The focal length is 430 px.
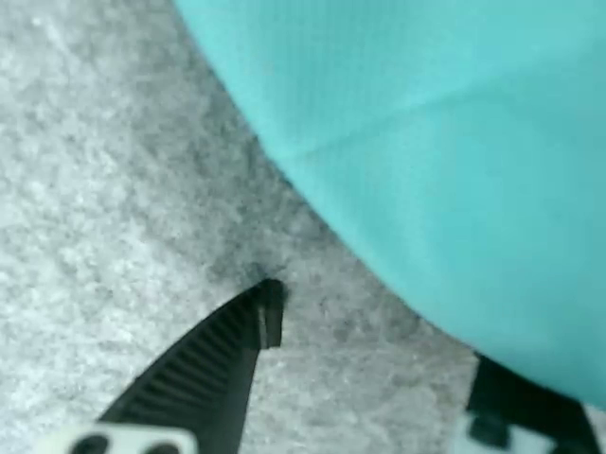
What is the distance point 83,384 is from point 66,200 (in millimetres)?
70

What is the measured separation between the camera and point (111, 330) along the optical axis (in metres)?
0.118

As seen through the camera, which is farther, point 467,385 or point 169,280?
point 467,385

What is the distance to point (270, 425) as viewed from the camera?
148mm

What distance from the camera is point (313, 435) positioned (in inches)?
6.05

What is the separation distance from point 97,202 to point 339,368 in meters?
0.084

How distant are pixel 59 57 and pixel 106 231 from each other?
38 mm

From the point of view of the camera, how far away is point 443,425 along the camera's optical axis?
155 mm

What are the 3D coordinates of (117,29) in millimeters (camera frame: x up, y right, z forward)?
(34, -31, 73)

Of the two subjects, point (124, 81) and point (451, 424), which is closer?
point (124, 81)

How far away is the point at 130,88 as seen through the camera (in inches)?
3.03

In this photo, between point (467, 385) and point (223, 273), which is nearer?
point (223, 273)

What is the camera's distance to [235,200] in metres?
0.093

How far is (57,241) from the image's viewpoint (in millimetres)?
99

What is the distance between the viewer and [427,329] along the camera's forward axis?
0.402 feet

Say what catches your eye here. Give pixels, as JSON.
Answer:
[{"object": "teal shirt", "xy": [445, 142]}]

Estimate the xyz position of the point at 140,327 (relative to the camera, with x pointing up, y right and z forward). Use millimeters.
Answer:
(-27, -44, 117)
